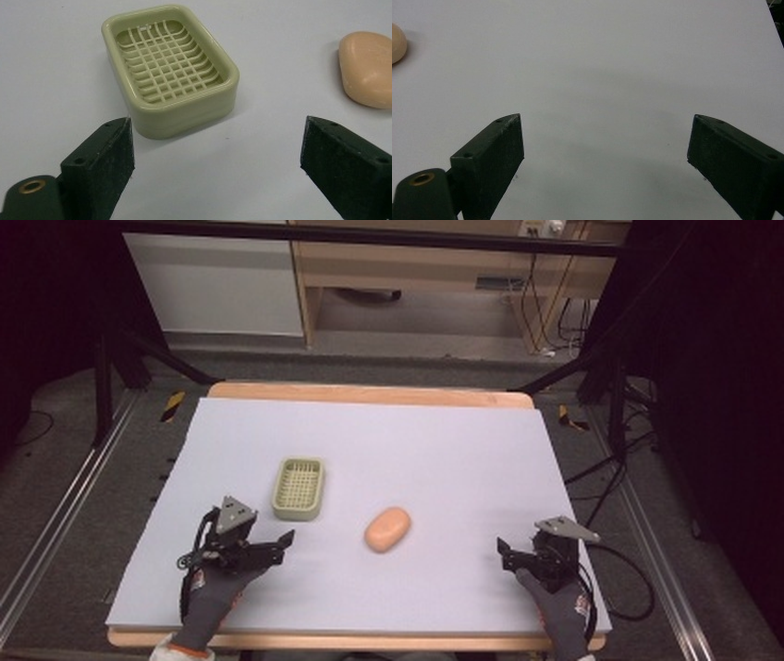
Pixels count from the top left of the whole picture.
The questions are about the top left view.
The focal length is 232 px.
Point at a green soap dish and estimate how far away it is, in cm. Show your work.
Pixel: (167, 66)
Opposite edges: (119, 84), (221, 47)
Size in the image = sqrt((221 - 119)^2 + (84 - 47)^2) = 109 px
Physical size: about 8.6 cm
Depth = focal length * physical size / size in the image = 232 * 8.6 / 109 = 18.3 cm
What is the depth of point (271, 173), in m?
0.16
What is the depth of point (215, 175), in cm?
15.9
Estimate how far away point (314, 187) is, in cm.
15.6
